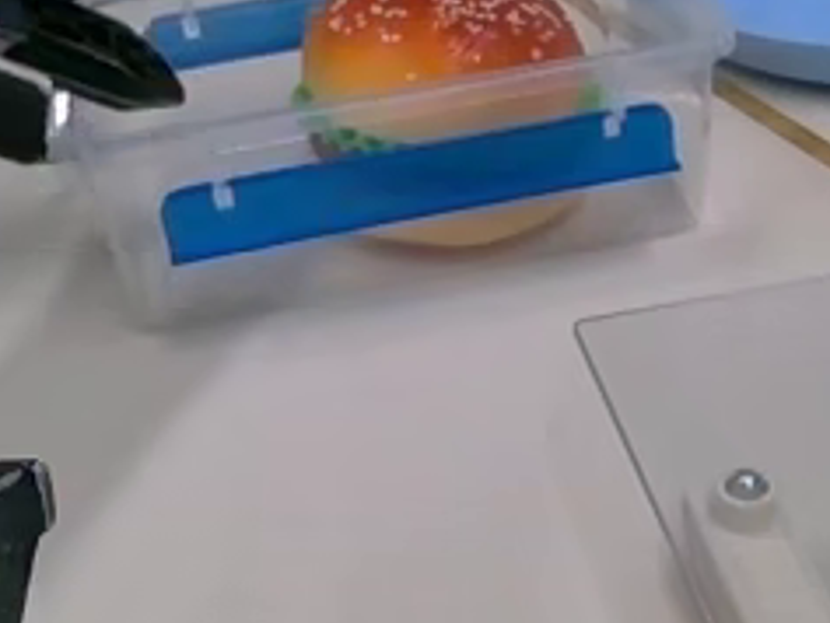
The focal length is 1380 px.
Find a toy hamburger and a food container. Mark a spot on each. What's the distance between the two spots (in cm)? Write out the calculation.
Toy hamburger: at (411, 22), depth ≈ 40.3 cm
Food container: at (225, 197), depth ≈ 37.6 cm
Offset across the image ≈ 7.4 cm
Depth offset = 40.3 − 37.6 = 2.7 cm
Straight-line distance = √(offset across the image² + depth offset²) = √(7.4² + 2.7²) = 7.9 cm
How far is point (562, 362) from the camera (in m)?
0.386
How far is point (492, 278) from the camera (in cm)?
42.8
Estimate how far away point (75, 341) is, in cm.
42.7
